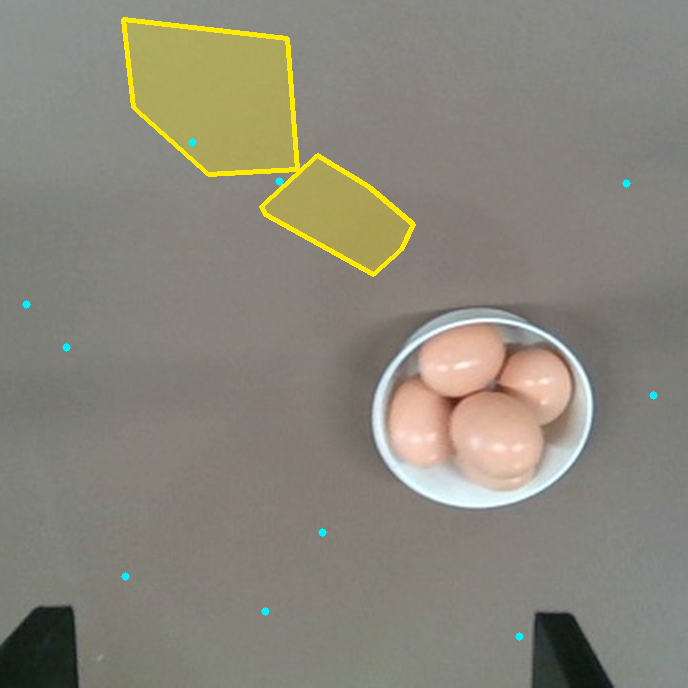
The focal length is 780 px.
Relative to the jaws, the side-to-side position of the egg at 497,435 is 81 mm to the right.
